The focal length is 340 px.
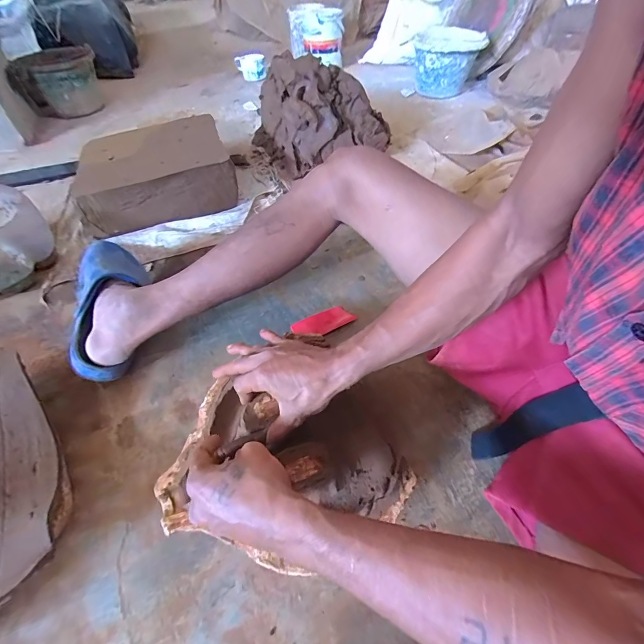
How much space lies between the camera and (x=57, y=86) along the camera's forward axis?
3.540 feet

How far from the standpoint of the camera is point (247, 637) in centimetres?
34.5

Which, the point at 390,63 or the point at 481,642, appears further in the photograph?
the point at 390,63

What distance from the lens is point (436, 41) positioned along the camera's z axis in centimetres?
109.3

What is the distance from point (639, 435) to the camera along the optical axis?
0.25 m

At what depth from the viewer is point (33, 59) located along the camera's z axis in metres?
1.07

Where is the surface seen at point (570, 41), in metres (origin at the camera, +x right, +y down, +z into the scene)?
(0.838, -0.944, 1.131)

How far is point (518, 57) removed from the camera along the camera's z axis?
119.0 cm

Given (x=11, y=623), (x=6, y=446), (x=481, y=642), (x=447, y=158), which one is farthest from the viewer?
(x=447, y=158)

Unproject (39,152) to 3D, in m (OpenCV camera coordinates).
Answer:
(-0.908, -0.546, 1.080)

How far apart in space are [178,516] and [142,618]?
0.10 meters

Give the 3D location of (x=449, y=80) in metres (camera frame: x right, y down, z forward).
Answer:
(0.441, -0.833, 1.157)

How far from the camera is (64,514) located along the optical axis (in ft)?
1.27

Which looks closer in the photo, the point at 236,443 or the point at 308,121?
the point at 236,443

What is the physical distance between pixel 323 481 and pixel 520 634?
8.82 inches

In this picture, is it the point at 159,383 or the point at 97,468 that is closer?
the point at 97,468

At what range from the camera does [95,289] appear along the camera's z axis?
507mm

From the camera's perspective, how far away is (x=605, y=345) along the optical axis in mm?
232

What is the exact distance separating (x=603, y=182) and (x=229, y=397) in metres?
0.43

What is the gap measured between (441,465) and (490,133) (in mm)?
869

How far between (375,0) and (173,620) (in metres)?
2.42

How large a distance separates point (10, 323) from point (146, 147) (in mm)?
449

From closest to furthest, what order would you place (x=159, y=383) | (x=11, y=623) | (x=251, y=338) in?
(x=11, y=623) → (x=159, y=383) → (x=251, y=338)
